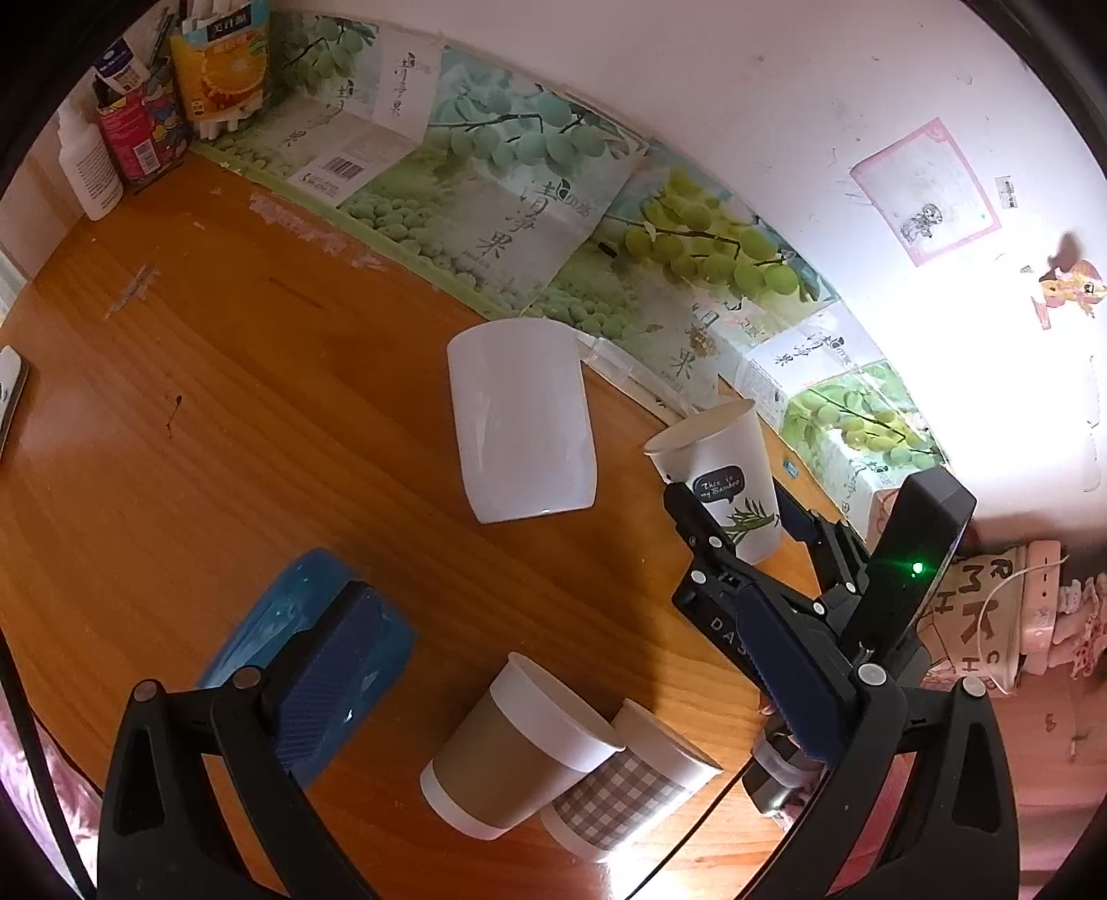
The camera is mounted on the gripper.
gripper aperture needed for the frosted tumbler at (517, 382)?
roughly 6.1 centimeters

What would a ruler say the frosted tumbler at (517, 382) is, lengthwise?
roughly 8.9 centimeters

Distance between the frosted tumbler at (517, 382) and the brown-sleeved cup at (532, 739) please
roughly 15.2 centimeters

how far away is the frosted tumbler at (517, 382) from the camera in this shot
roughly 18.4 centimeters

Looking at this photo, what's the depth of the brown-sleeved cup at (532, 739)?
roughly 14.6 centimeters

